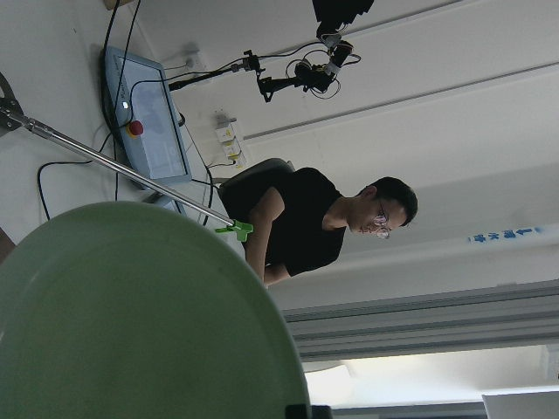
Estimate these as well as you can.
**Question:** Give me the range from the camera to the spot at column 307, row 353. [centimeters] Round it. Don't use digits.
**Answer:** forty-five centimetres

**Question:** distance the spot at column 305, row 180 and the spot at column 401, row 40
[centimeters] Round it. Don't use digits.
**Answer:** one hundred six centimetres

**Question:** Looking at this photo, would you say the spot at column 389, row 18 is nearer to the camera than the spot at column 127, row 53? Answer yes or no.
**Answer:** no

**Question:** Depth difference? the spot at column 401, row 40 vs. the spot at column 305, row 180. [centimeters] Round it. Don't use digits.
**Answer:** fifty-one centimetres

